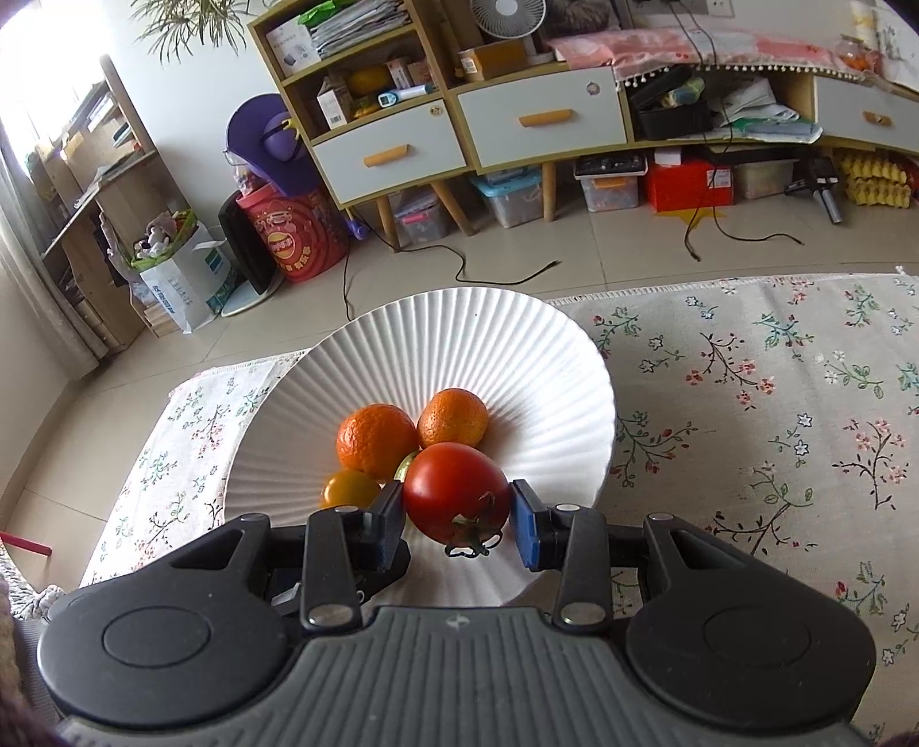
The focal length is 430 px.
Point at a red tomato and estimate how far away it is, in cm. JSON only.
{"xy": [454, 493], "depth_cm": 12.3}
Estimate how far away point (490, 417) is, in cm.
22.2
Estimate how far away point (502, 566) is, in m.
0.144
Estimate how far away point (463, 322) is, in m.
0.251
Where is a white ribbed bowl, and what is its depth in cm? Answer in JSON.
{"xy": [537, 372], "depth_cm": 21.1}
